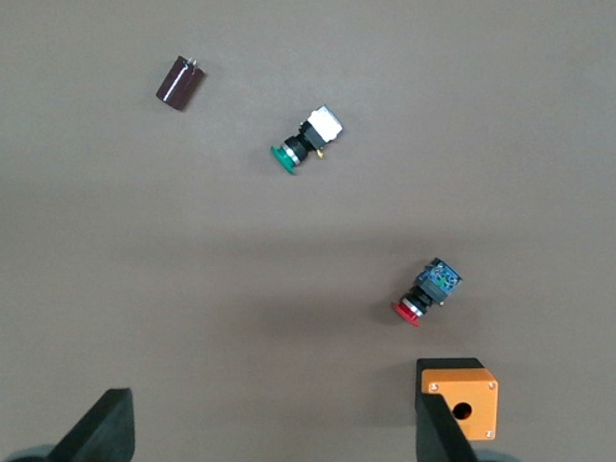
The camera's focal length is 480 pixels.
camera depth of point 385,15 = 20.6 inches
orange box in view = yes
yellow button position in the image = not in frame
